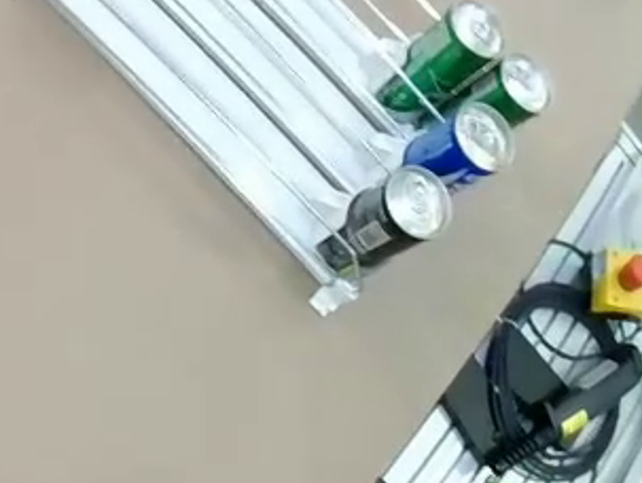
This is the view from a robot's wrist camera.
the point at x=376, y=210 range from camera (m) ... 0.53
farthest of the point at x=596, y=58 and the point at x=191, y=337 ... point at x=596, y=58
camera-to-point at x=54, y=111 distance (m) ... 0.56
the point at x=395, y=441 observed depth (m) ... 0.62
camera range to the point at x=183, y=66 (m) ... 0.62
